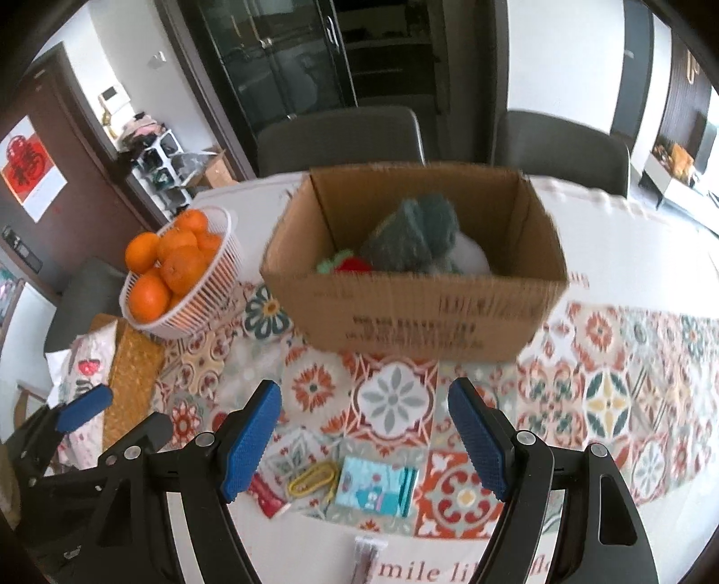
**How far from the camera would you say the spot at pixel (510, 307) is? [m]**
The camera's distance to the spot at pixel (510, 307) comes out to 0.183 m.

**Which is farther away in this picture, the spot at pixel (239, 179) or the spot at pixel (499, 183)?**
Between the spot at pixel (239, 179) and the spot at pixel (499, 183), the one lying at greater depth is the spot at pixel (239, 179).

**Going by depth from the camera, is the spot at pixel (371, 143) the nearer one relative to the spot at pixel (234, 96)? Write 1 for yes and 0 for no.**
1

